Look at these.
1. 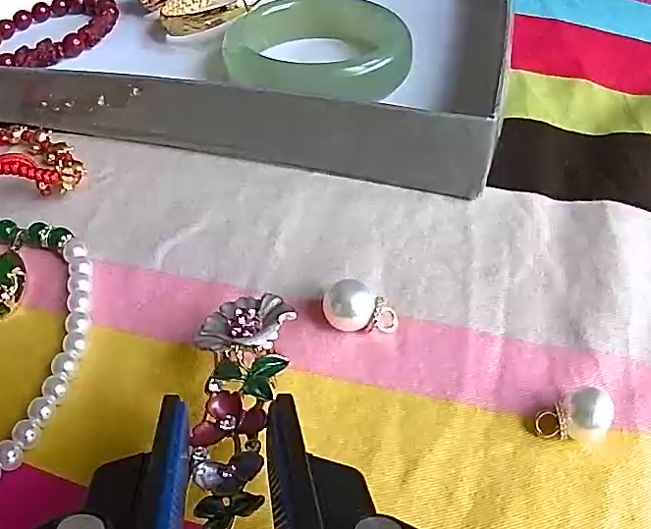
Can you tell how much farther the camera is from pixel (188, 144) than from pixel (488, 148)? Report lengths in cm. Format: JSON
{"estimate_cm": 3.3}
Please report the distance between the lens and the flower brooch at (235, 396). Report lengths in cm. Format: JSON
{"estimate_cm": 12.0}
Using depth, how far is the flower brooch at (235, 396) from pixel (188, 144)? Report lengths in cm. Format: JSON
{"estimate_cm": 11.6}
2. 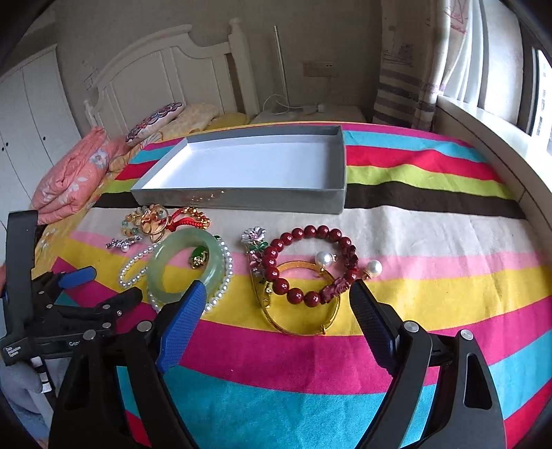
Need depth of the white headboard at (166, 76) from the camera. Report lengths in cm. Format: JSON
{"estimate_cm": 88.8}
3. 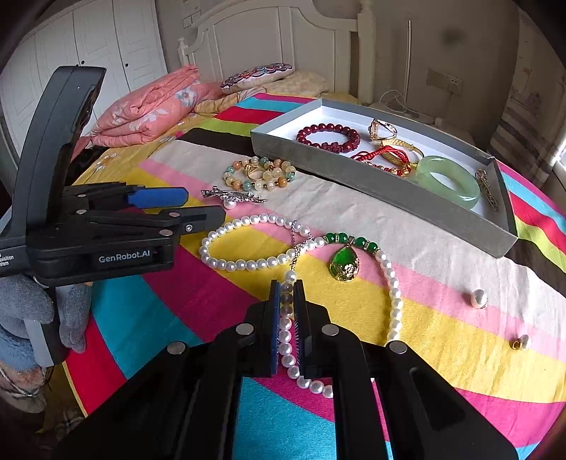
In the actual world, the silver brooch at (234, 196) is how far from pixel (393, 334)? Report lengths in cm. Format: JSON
{"estimate_cm": 16.0}
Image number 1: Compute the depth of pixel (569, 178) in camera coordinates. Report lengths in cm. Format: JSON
{"estimate_cm": 20.0}
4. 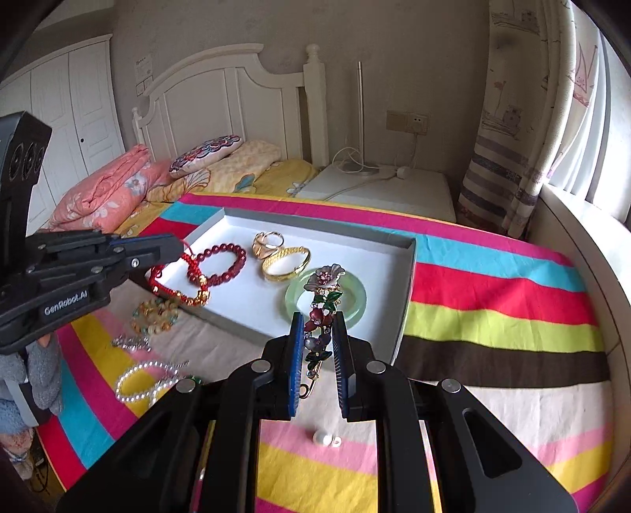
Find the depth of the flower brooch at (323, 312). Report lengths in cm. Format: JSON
{"estimate_cm": 12.7}
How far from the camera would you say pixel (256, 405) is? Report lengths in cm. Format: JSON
{"estimate_cm": 6.6}
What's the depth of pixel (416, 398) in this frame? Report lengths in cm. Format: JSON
{"estimate_cm": 6.9}
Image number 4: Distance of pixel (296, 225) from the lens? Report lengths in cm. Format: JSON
{"estimate_cm": 32.2}
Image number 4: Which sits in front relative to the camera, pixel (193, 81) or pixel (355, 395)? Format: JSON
{"estimate": "pixel (355, 395)"}
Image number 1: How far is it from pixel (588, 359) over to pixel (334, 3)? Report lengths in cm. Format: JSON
{"estimate_cm": 18.5}
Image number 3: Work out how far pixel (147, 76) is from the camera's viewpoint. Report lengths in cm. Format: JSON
{"estimate_cm": 136.8}
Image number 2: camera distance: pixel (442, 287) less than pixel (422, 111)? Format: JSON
{"estimate": true}
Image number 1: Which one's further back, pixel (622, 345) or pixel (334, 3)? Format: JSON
{"estimate": "pixel (334, 3)"}
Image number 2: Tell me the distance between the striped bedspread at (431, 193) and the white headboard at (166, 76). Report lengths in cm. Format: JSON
{"estimate_cm": 138.2}
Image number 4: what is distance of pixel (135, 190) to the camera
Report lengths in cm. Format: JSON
{"estimate_cm": 88.9}
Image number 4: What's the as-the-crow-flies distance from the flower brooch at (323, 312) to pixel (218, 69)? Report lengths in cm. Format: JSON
{"estimate_cm": 134.4}
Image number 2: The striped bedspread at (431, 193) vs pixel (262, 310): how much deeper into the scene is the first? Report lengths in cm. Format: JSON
{"estimate_cm": 5.8}
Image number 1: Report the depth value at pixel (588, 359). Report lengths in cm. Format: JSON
{"estimate_cm": 15.1}
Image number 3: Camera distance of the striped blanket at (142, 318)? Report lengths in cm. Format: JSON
{"estimate_cm": 12.4}
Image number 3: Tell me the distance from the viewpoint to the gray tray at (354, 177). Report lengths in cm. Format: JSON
{"estimate_cm": 18.0}
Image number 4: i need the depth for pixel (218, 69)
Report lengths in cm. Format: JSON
{"estimate_cm": 87.1}
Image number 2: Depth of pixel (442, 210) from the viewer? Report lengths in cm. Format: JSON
{"estimate_cm": 18.9}
